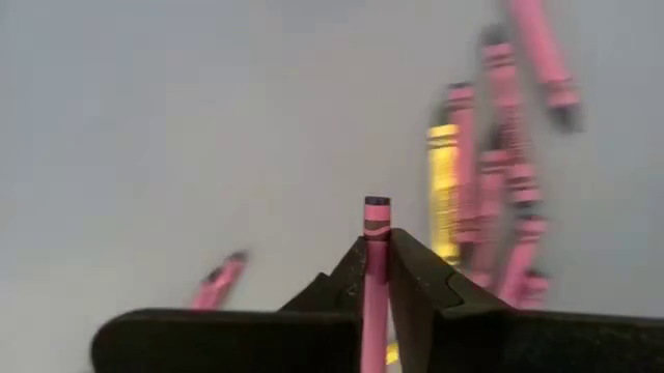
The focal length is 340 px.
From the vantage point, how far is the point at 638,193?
0.14m

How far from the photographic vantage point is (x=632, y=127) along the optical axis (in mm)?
144

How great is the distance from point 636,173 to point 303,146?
16.4 cm

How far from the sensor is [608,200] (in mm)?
146

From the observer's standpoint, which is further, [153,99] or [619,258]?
[153,99]

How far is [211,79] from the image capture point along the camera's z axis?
0.24m

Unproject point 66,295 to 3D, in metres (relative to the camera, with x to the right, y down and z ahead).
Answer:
(-0.235, 0.093, 0.290)

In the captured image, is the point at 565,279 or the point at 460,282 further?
the point at 565,279

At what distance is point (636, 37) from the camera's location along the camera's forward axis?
146mm

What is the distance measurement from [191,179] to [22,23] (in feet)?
0.97

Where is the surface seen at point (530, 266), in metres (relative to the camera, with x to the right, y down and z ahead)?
(0.090, 0.035, 0.152)

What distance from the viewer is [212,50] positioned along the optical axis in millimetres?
243

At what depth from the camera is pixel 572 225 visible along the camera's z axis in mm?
150

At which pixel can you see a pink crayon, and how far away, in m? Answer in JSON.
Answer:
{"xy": [376, 258], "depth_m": 0.093}

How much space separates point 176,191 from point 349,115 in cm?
14.2

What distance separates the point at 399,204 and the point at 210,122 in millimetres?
147

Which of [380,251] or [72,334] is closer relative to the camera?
[380,251]

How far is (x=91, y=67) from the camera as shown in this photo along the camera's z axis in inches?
11.72
